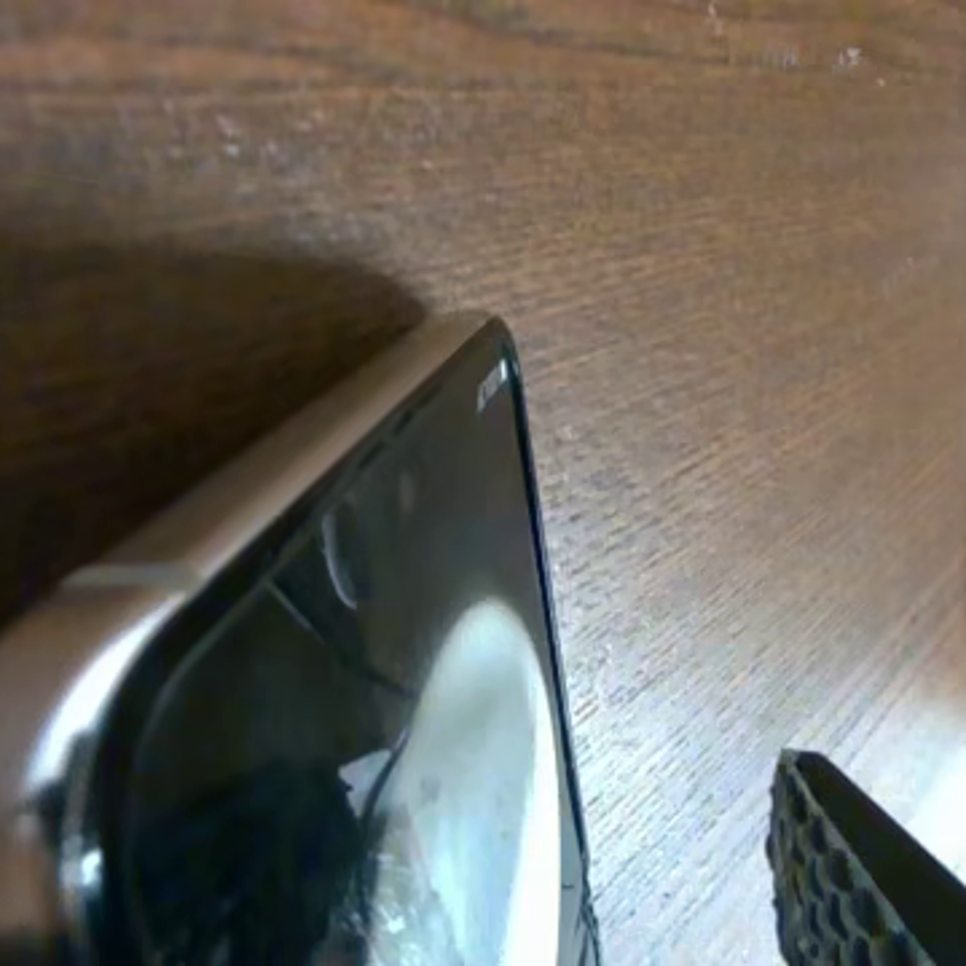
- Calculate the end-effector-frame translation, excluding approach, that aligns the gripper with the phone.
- 0.023m left and 0.030m up, roughly.
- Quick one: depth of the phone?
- I'd say 0.056m.
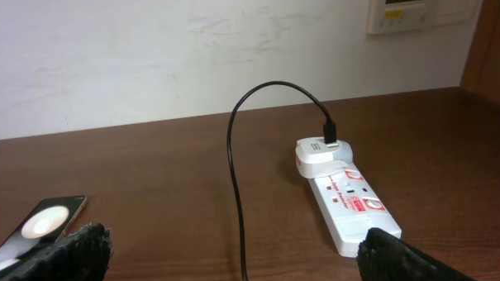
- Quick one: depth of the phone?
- I'd say 0.343m.
